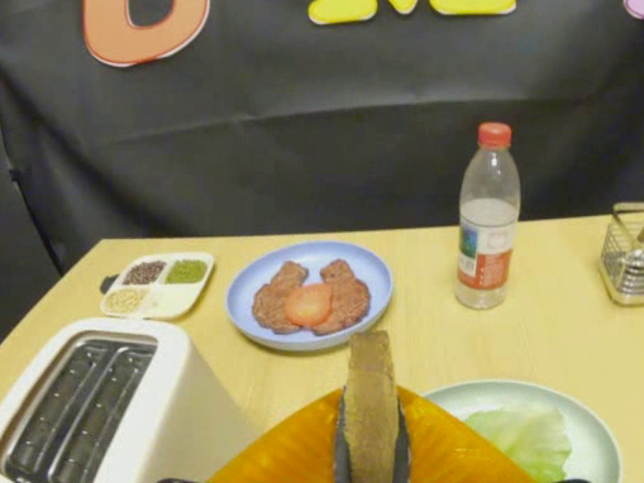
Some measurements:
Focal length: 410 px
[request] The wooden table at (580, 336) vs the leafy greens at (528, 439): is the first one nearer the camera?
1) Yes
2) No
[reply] 2) No
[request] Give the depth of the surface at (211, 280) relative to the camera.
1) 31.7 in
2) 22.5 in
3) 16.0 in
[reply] 2) 22.5 in
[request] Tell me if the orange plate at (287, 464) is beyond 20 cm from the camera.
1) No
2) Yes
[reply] 1) No
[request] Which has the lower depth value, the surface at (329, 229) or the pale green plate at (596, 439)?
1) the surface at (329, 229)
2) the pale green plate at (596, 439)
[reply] 2) the pale green plate at (596, 439)
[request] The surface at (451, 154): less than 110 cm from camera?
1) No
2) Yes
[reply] 2) Yes
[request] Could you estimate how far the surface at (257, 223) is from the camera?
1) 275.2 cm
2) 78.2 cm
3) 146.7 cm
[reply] 2) 78.2 cm
